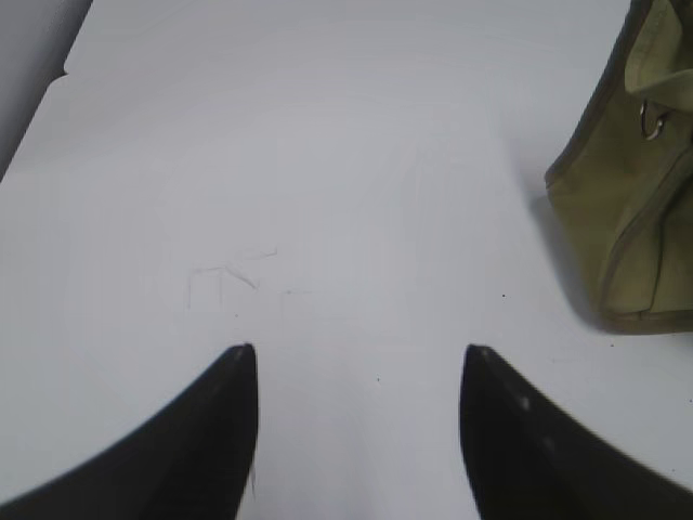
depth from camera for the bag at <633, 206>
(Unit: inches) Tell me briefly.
Looking through the camera, the bag at <633, 206> is about 10.2 inches away.
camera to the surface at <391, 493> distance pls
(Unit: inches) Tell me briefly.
From where the picture was taken, the surface at <391, 493> is about 9.8 inches away.
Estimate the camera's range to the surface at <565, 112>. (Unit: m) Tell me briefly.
The distance from the camera to the surface at <565, 112> is 0.428 metres.
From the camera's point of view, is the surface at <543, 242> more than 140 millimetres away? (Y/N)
Y.
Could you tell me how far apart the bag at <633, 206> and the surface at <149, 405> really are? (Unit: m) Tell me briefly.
The distance of the bag at <633, 206> from the surface at <149, 405> is about 0.261 metres.
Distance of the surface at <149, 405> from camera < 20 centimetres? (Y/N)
N.
